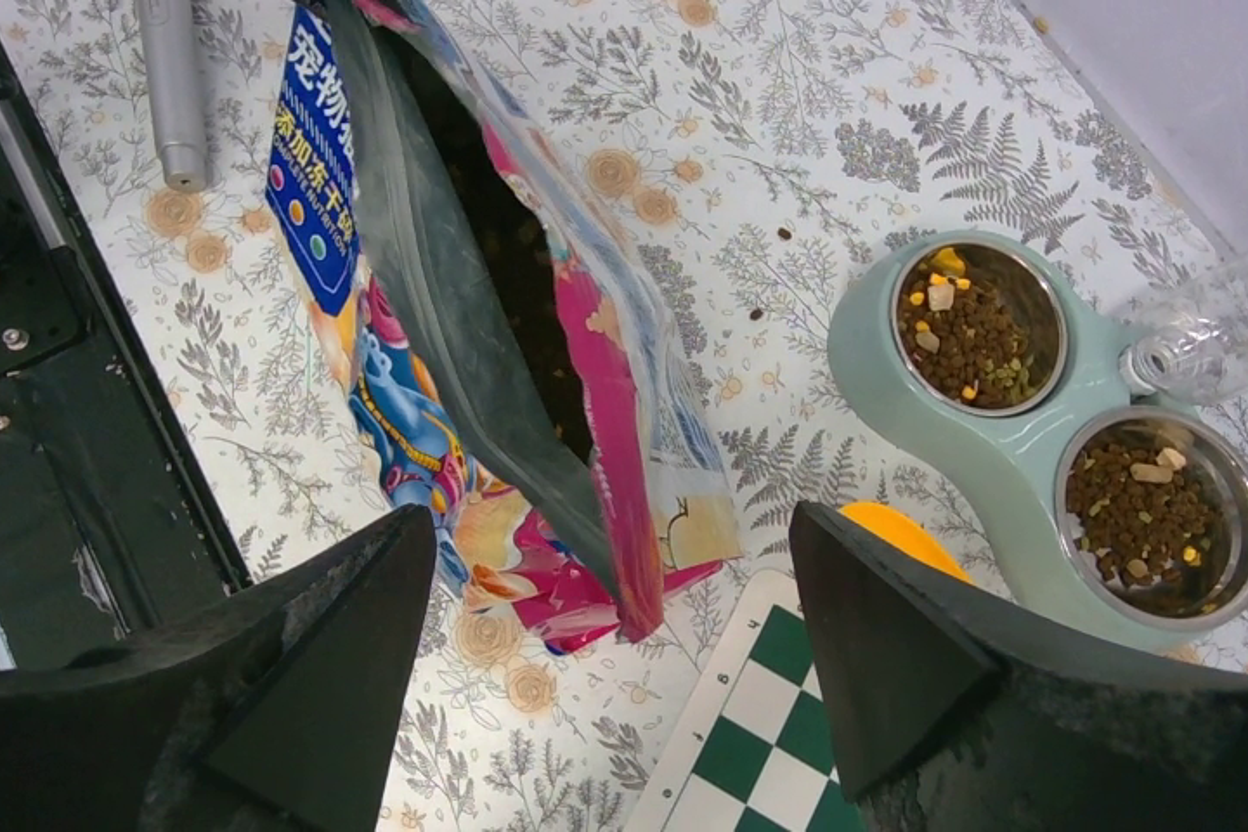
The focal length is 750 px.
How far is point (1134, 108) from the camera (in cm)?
57.7
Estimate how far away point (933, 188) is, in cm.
55.3
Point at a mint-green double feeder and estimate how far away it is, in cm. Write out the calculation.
Position in the image: (1004, 451)
Edges: (890, 255), (1214, 626)
Apparent size = √((1214 - 890)² + (626 - 255)²) = 493 px
True size ≈ 28.6 cm
Depth = focal length · true size / apparent size = 750 · 28.6 / 493 = 43.5 cm
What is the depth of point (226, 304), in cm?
49.7
